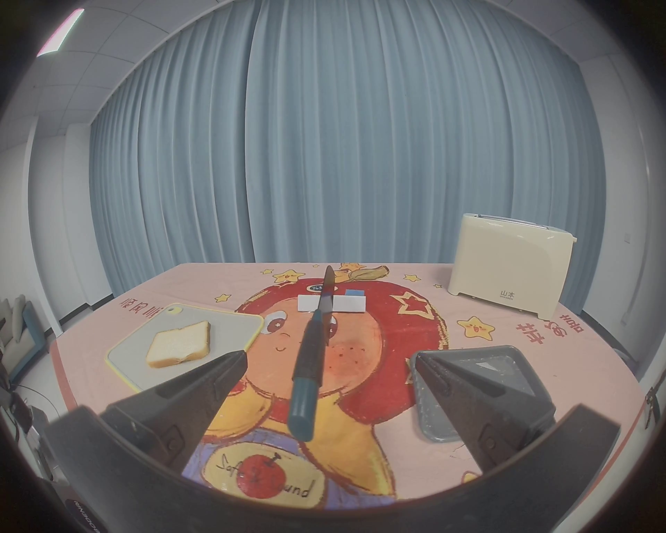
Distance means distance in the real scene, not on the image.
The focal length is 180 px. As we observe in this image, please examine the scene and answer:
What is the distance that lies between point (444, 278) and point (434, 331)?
0.216 m

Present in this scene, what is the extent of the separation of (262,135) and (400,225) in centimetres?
92.8

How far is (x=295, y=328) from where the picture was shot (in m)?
0.263

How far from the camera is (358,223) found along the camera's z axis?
94.9 cm

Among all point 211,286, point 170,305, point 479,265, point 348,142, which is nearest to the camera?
point 479,265

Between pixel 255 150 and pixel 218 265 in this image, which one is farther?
pixel 255 150

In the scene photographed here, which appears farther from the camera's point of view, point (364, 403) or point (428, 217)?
point (428, 217)

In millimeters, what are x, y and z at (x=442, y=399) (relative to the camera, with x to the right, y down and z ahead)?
(53, 65, 67)

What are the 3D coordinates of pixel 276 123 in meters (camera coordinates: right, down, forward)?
(-0.308, -0.779, 0.797)

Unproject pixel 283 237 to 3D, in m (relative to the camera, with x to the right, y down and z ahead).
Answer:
(-0.286, -0.165, 1.027)

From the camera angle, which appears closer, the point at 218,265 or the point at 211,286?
the point at 211,286

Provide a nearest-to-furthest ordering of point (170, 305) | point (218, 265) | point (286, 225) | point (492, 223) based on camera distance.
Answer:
point (492, 223) → point (170, 305) → point (218, 265) → point (286, 225)

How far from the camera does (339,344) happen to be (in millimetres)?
230

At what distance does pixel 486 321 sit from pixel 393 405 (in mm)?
221

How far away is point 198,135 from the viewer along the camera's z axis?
855 mm

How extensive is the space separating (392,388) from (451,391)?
0.123 metres

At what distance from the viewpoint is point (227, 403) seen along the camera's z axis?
0.467 ft

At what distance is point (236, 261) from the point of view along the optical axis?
3.649 ft

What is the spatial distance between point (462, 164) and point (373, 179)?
516 mm

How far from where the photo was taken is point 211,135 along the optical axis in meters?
0.832

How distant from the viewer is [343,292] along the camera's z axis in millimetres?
366

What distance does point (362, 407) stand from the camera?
0.145m

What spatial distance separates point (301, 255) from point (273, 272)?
1.974 ft
